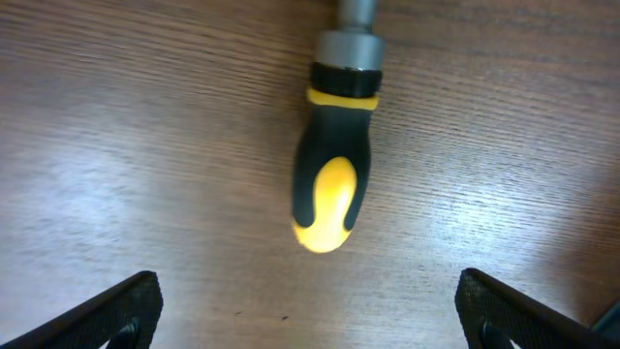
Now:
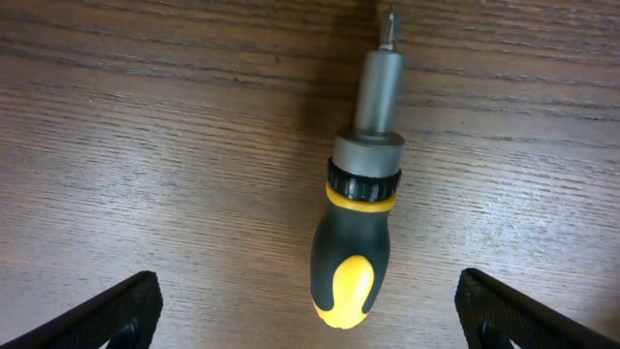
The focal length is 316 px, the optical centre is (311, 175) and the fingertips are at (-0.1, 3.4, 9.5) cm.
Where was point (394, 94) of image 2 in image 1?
out of view
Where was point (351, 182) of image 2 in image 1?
[334, 77]
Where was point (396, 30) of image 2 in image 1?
out of view
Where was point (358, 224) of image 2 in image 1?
[342, 122]
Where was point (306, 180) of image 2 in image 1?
[287, 97]
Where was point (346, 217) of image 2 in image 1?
[329, 117]
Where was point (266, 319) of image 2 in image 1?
[244, 264]
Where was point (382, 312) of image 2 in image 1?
[361, 252]
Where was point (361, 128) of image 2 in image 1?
[345, 19]
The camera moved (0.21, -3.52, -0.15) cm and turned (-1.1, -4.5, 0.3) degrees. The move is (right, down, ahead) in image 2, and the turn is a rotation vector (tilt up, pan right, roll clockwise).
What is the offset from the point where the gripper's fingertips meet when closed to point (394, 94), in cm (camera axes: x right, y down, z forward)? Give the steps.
In image 1: out of view, so can't triangulate
Estimated depth ≈ 9.3 cm
Right of the camera = (x - centre x) · depth / focal length = (394 - 311) · 9.3 / 316 = 2.4 cm
Down from the camera = (y - centre y) · depth / focal length = (94 - 175) · 9.3 / 316 = -2.4 cm
From the fingertips = (right, down, depth) - fingertips = (2.4, -2.4, 9.3) - (-0.1, 3.4, 9.5) = (2.5, -5.8, -0.2) cm
If I closed now, would that point be between the fingertips? no
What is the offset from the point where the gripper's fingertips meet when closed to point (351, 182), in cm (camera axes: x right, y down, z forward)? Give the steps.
In image 1: (334, 77)
Lens distortion: small
With the camera's turn undone = (334, 77) rotated by (1.1, 4.5, -0.3) degrees = (359, 69)
Disparity in y = 69 - 182 = -113 px
Pixels from centre = 69 - 175 = -106 px
Depth = (focal length · move down - pixels from centre · move ahead) / disparity = (316 · (-3.52) - (-106) · (-0.15)) / (-113) = (-1112.32 - 15.9) / (-113) = -1128.22 / (-113) = 10.0 cm
Right of the camera = (x - centre x) · depth / focal length = (351 - 311) · 10.0 / 316 = 1.3 cm
Down from the camera = (y - centre y) · depth / focal length = (182 - 175) · 10.0 / 316 = 0.2 cm
From the fingertips = (right, down, depth) - fingertips = (1.3, 0.2, 10.0) - (-0.1, 3.4, 9.5) = (1.4, -3.2, 0.5) cm
If I closed now, would that point be between the fingertips? no
